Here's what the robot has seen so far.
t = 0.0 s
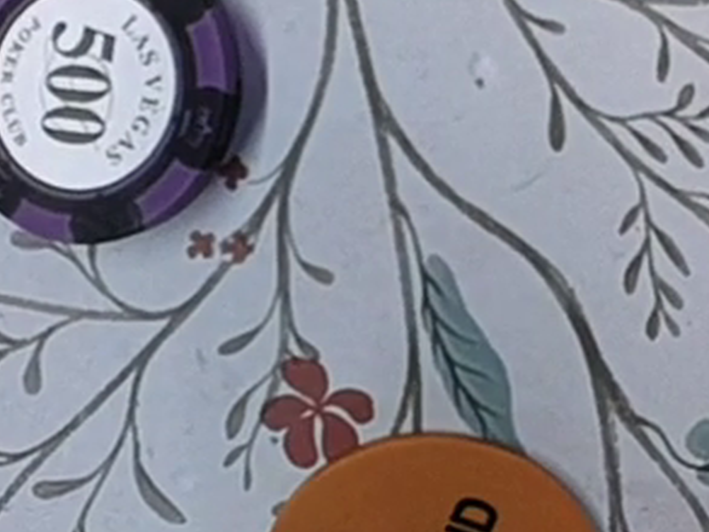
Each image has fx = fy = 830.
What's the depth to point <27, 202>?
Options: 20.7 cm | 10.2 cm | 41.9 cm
10.2 cm
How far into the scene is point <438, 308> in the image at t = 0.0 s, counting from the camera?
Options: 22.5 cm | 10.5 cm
10.5 cm
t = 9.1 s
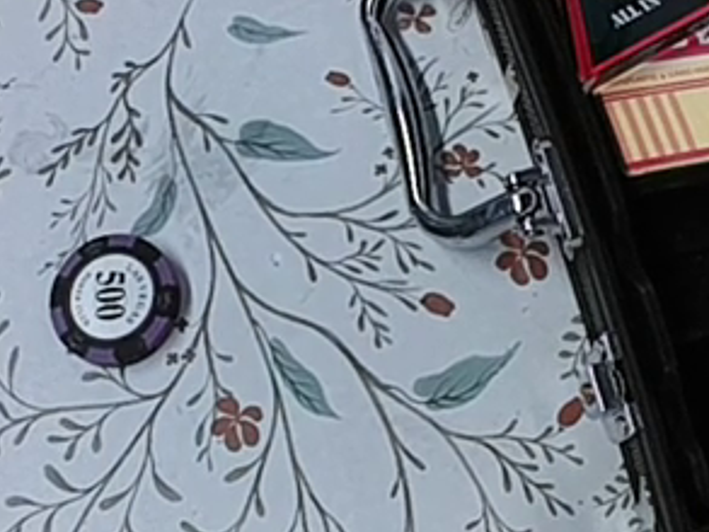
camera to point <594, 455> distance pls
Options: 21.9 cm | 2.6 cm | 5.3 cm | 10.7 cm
21.9 cm
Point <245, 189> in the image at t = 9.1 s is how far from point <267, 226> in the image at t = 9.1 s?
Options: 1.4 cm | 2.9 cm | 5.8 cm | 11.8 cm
1.4 cm
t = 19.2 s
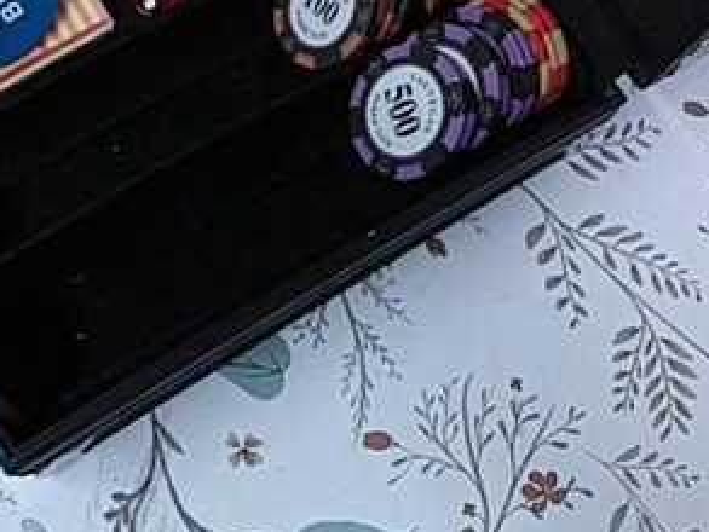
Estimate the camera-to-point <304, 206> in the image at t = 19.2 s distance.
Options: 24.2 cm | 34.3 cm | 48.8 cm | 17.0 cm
24.2 cm
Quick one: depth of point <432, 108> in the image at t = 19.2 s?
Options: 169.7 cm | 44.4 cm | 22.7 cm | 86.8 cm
22.7 cm
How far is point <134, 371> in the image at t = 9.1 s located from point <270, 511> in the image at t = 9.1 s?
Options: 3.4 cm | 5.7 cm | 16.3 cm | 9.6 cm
5.7 cm
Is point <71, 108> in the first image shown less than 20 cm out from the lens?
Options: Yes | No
Yes
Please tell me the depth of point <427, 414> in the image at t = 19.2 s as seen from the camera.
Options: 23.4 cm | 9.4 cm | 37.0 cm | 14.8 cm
23.4 cm
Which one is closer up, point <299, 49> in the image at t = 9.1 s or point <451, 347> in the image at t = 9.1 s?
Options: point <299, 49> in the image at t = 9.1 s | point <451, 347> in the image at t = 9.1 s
point <451, 347> in the image at t = 9.1 s
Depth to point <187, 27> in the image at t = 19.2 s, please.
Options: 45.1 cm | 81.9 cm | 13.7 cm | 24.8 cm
24.8 cm
